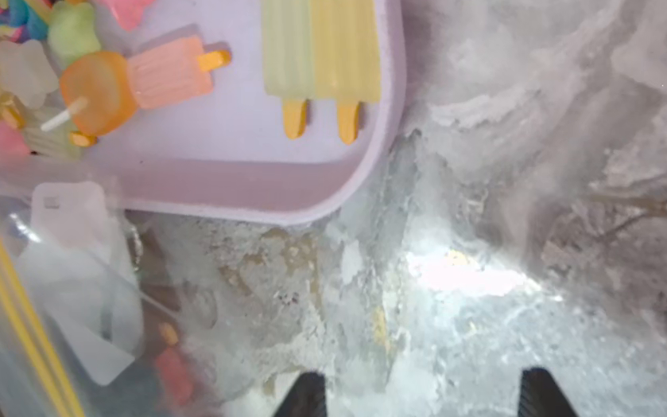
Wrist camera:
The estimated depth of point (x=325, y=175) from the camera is 0.131 m.
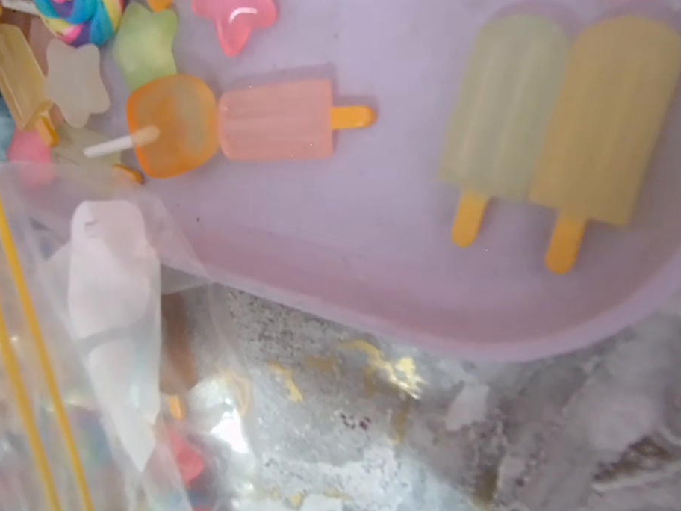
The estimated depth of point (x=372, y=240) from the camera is 0.107 m.
